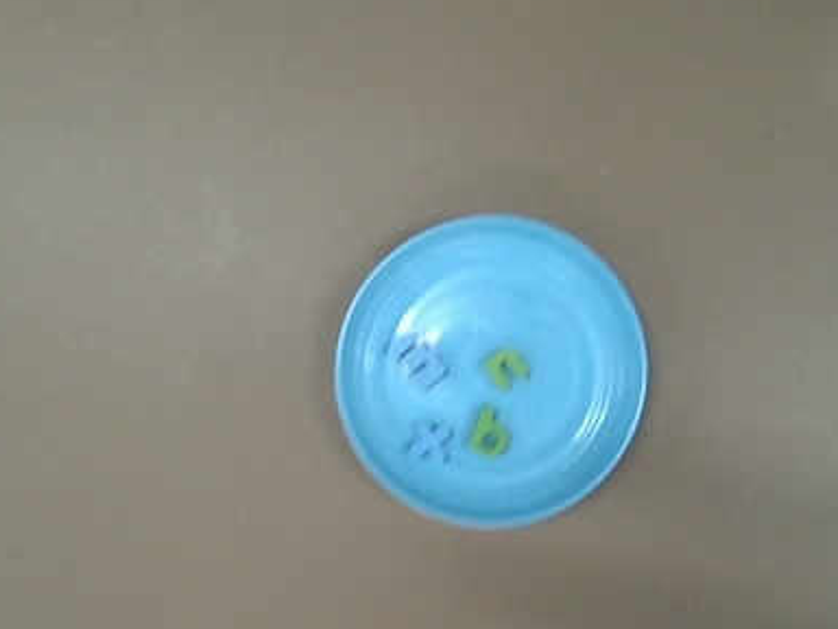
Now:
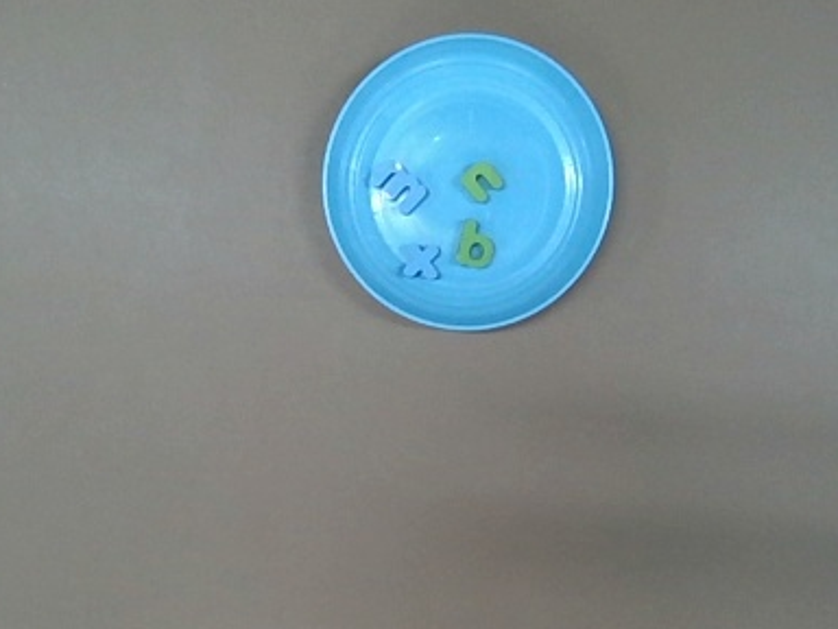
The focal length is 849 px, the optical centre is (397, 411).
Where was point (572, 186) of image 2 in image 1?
[602, 387]
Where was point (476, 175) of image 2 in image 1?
[501, 361]
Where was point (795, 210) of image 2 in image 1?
[836, 445]
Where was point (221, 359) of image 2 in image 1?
[206, 508]
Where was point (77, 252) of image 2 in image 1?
[75, 375]
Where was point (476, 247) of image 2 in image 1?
[490, 436]
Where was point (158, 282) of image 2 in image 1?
[153, 419]
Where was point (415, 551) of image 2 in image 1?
out of view
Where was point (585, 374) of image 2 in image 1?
[589, 583]
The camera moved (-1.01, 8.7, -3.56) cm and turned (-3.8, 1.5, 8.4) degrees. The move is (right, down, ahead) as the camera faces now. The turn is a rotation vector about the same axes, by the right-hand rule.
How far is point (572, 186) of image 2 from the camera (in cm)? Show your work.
In image 1: (602, 387)
Lens distortion: small
Without the rotation = (602, 387) rotated by (3.8, -1.5, -8.4) degrees = (570, 303)
Disparity in y = 303 - 186 = 117 px
Pixels from centre = 303 - 411 = -108 px
Depth = (focal length * move down - pixels from centre * move ahead) / disparity = (849 * 8.7 - (-108) * (-3.56)) / 117 = (7386.3 - 384.48) / 117 = 7001.82 / 117 = 59.8 cm
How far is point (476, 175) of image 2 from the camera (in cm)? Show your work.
In image 1: (501, 361)
Lens distortion: small
Without the rotation = (501, 361) rotated by (3.8, -1.5, -8.4) degrees = (467, 291)
Disparity in y = 291 - 175 = 116 px
Pixels from centre = 291 - 411 = -120 px
Depth = (focal length * move down - pixels from centre * move ahead) / disparity = (849 * 8.7 - (-120) * (-3.56)) / 116 = (7386.3 - 427.2) / 116 = 6959.1 / 116 = 60.0 cm
